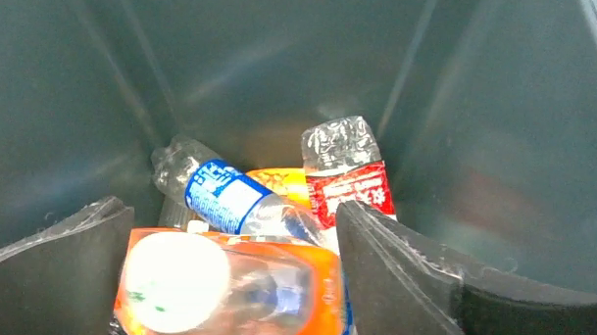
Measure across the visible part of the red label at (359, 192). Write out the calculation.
Real span ≈ 6.6 cm
Opposite edges: (311, 203), (388, 187)
Span in pixels = √((388 - 311)² + (203 - 187)²) = 79 px
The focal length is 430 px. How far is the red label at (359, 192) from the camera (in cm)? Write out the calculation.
Distance from the camera = focal length · real span / span in pixels = 430 · 6.6 / 79 = 35.9 cm
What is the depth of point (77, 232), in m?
0.104
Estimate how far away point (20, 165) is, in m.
0.257
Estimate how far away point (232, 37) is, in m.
0.327
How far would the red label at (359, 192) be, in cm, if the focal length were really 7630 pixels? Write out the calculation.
Distance from the camera = focal length · real span / span in pixels = 7630 · 6.6 / 79 = 637.4 cm
